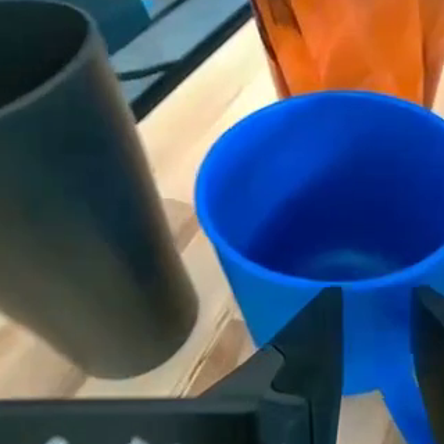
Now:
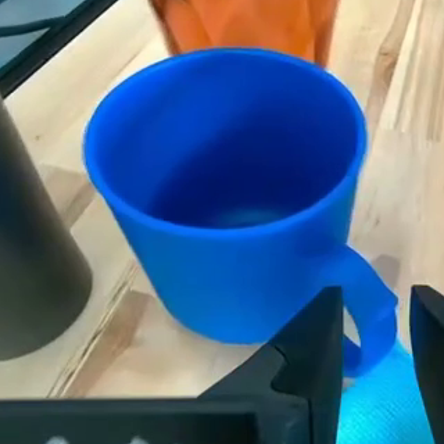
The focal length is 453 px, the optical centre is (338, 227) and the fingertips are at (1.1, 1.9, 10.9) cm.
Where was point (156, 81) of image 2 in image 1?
[264, 125]
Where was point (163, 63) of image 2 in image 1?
[271, 106]
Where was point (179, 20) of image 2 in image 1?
[291, 60]
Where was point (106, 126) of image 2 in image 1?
[215, 171]
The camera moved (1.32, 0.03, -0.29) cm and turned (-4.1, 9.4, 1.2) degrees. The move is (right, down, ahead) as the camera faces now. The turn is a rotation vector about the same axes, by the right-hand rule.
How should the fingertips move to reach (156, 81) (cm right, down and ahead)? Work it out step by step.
Same point in image 1: (264, 125)
Lens distortion: too large to triangulate
Estimated depth ≈ 15.9 cm
Right of the camera = (x - centre x) × depth / focal length = (156 - 338) × 15.9 / 453 = -6.4 cm
Down from the camera = (y - centre y) × depth / focal length = (81 - 227) × 15.9 / 453 = -5.1 cm
Offset = (right, down, depth) - fingertips = (-6.4, -5.1, 15.9) - (1.1, 1.9, 10.9) = (-7.5, -7.0, 5.0) cm
Between the fingers? no
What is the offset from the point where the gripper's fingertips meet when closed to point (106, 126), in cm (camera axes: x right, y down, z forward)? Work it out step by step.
Same point in image 1: (215, 171)
Lens distortion: too large to triangulate
Estimated depth ≈ 14.6 cm
Right of the camera = (x - centre x) × depth / focal length = (106 - 338) × 14.6 / 453 = -7.5 cm
Down from the camera = (y - centre y) × depth / focal length = (126 - 227) × 14.6 / 453 = -3.3 cm
Offset = (right, down, depth) - fingertips = (-7.5, -3.3, 14.6) - (1.1, 1.9, 10.9) = (-8.6, -5.2, 3.7) cm
Between the fingers? no
